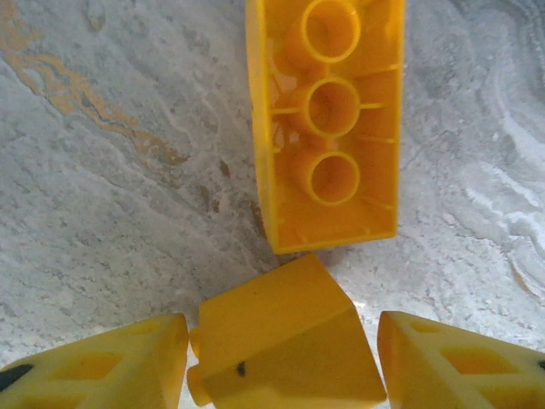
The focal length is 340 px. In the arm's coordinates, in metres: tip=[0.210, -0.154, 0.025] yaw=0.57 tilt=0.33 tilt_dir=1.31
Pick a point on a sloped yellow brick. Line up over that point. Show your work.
Sloped yellow brick: at (272, 324)
Where the gripper would land: (281, 330)
Error right in the image ≈ -0.005 m
Error up in the image ≈ 0.009 m
Image right, in the arm's axes = (cos(yaw), sin(yaw)) = (cos(0.57), sin(0.57)) = (0.842, 0.540)
Image up, in the arm's axes = (-sin(yaw), cos(yaw)) = (-0.540, 0.842)
Move = error right × image right + error up × image up = -0.005 × (0.842, 0.540) + 0.009 × (-0.540, 0.842) = (-0.009, 0.005) m
Goal = tip + move = (0.210, -0.154) + (-0.009, 0.005) = (0.201, -0.149) m
Length of the move = √((-0.009)² + 0.005²) = 0.010 m
Lined up to begin with (within 0.02 m)? 0.010 < 0.02, so yes
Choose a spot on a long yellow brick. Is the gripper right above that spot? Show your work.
Long yellow brick: at (329, 128)
Where the gripper would land: (281, 330)
Error right in the image ≈ 0.009 m
Error up in the image ≈ 0.055 m
Image right, in the arm's axes = (cos(yaw), sin(yaw)) = (cos(0.57), sin(0.57)) = (0.842, 0.540)
Image up, in the arm's axes = (-sin(yaw), cos(yaw)) = (-0.540, 0.842)
Move = error right × image right + error up × image up = 0.009 × (0.842, 0.540) + 0.055 × (-0.540, 0.842) = (-0.022, 0.051) m
Goal = tip + move = (0.210, -0.154) + (-0.022, 0.051) = (0.188, -0.103) m
Length of the move = √((-0.022)² + 0.051²) = 0.056 m
Lined up (within 0.02 m)? 0.056 ≥ 0.02, so no
